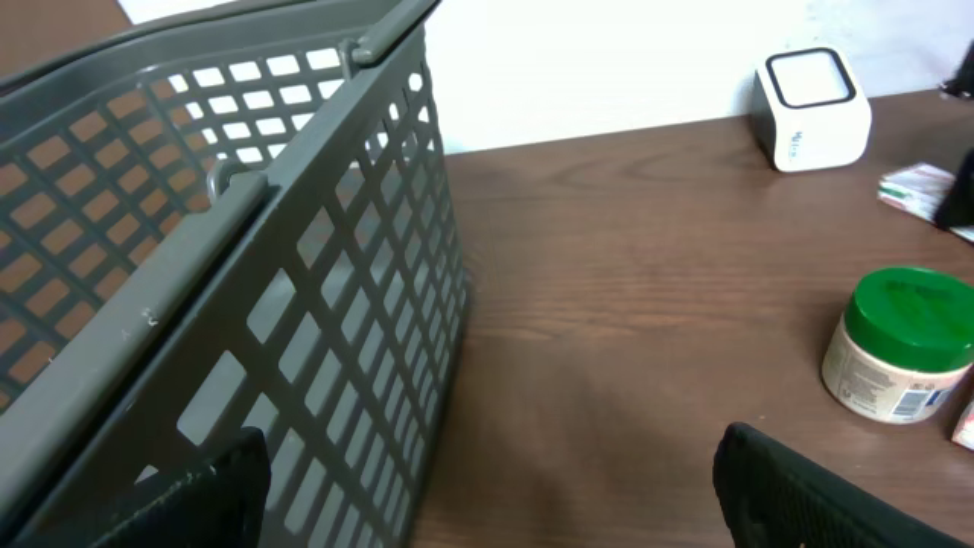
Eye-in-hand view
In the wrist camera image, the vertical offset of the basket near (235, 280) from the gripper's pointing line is 1.5 centimetres up.
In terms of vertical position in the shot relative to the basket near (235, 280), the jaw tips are further down.
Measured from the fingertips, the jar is 30.6 centimetres away.
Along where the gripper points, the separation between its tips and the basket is 4.3 centimetres.
